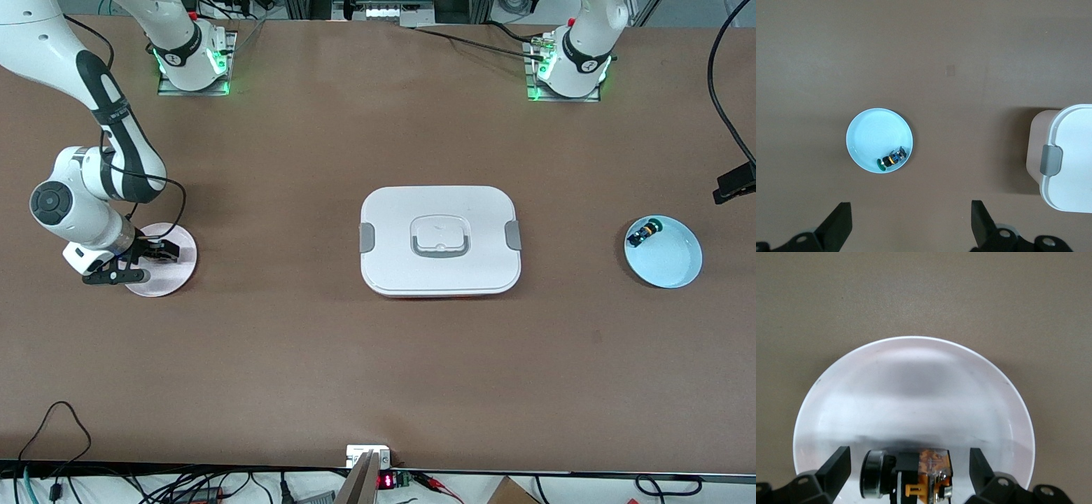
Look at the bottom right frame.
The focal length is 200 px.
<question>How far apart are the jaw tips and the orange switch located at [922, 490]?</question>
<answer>1.4 inches</answer>
